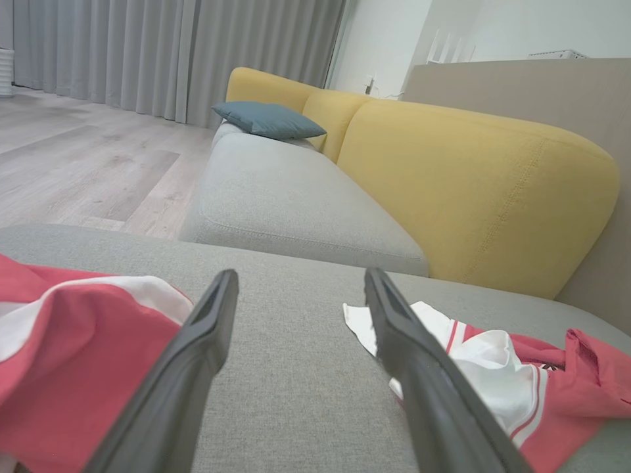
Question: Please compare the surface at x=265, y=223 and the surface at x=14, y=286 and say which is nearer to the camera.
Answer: surface at x=14, y=286

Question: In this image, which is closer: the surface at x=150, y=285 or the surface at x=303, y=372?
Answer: surface at x=150, y=285

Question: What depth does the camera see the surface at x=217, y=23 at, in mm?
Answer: 3134

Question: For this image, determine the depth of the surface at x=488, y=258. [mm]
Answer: 714

